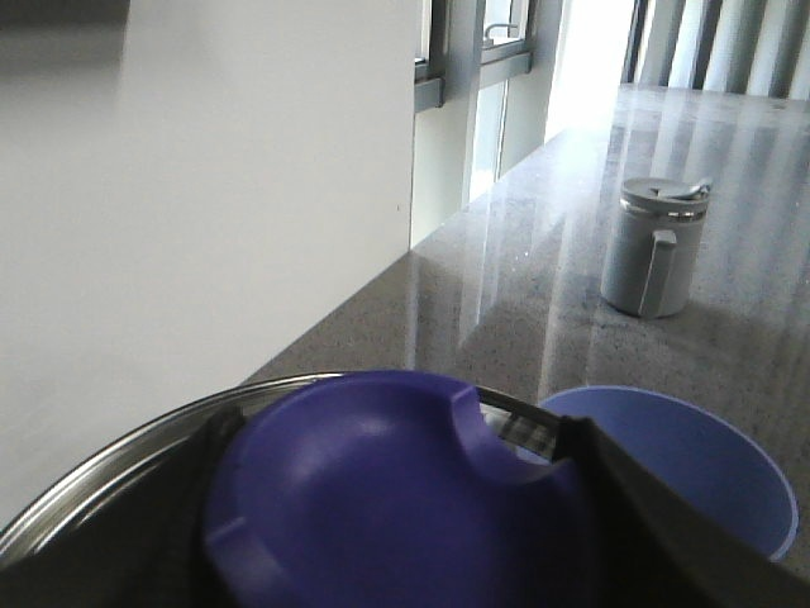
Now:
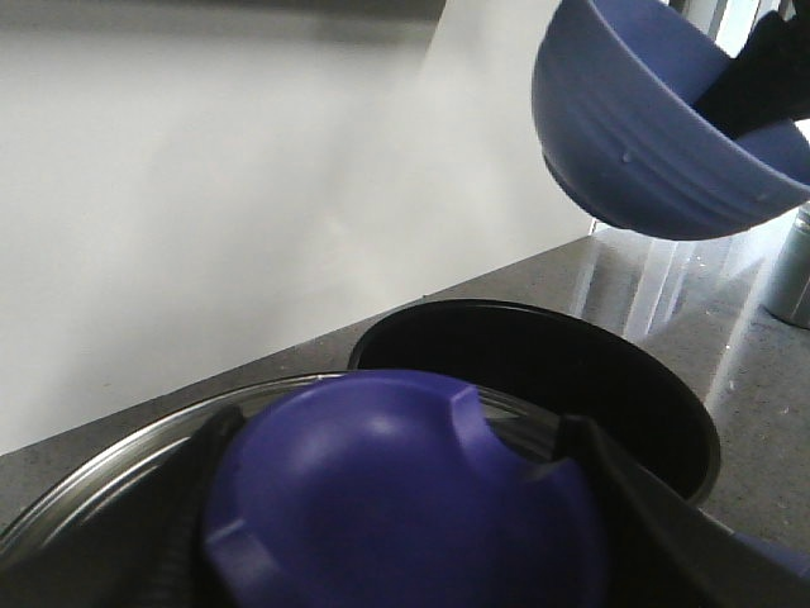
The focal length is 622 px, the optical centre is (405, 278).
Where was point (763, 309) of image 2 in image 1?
[607, 305]
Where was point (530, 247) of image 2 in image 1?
[344, 287]
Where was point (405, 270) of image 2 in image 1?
[175, 381]
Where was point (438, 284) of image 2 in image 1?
[232, 377]
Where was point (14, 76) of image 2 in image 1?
out of view
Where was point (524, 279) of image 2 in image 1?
[345, 333]
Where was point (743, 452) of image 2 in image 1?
hidden
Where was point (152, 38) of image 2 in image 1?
out of view
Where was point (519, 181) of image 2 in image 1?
[311, 217]
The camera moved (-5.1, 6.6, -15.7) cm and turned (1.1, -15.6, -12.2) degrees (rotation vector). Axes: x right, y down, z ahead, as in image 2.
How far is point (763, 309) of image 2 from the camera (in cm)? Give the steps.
Same point in image 1: (607, 305)
Lens distortion: small
With the camera's turn undone = (607, 305) rotated by (-1.1, 15.6, 12.2) degrees = (803, 389)
Shift in y = 389 - 309 = 80 px
Pixels from centre = 389 - 278 = 111 px
Depth = (focal length · move down - pixels from centre · move ahead) / shift = (622 · 6.6 - 111 · (-15.7)) / 80 = (4105.2 - (-1742.7)) / 80 = 5847.9 / 80 = 73.1 cm
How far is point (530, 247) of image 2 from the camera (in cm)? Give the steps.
Same point in image 1: (344, 287)
Lens distortion: small
With the camera's turn undone = (344, 287) rotated by (-1.1, 15.6, 12.2) degrees = (512, 304)
Shift in y = 304 - 247 = 57 px
Pixels from centre = 304 - 278 = 26 px
Depth = (focal length · move down - pixels from centre · move ahead) / shift = (622 · 6.6 - 26 · (-15.7)) / 57 = (4105.2 - (-408.2)) / 57 = 4513.4 / 57 = 79.2 cm
